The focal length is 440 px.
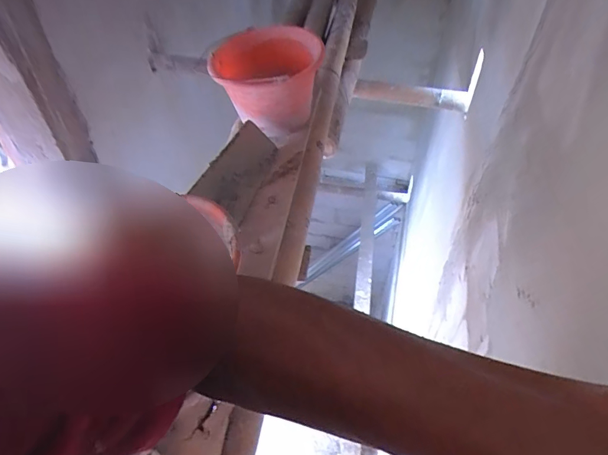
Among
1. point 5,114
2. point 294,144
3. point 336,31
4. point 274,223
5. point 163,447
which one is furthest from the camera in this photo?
point 336,31

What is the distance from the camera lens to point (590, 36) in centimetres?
54.5

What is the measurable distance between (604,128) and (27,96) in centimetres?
125.8

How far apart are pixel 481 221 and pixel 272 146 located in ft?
1.564

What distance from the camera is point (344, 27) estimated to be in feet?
4.581

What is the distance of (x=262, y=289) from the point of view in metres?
0.246

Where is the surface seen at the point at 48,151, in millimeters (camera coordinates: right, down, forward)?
(-721, -214, 1249)

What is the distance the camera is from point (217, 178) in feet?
2.782

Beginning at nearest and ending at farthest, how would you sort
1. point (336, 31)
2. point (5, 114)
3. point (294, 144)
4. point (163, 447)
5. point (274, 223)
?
point (163, 447) < point (274, 223) < point (294, 144) < point (5, 114) < point (336, 31)

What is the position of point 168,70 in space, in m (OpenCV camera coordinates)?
(-0.597, -0.694, 1.951)

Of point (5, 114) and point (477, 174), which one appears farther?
point (5, 114)

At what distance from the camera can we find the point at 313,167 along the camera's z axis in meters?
0.956

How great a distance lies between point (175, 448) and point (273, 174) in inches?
21.31

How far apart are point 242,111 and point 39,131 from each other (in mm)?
623

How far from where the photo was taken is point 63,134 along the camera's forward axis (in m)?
1.281

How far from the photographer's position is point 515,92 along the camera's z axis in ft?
2.768

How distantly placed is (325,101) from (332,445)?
1854mm

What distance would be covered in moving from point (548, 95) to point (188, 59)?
58.82 inches

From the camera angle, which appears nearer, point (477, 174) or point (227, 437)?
point (227, 437)

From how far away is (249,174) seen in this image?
2.938ft

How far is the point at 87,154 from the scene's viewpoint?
1400 mm

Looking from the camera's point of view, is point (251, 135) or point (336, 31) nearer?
point (251, 135)

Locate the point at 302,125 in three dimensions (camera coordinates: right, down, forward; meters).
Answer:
(-0.004, -0.245, 1.058)
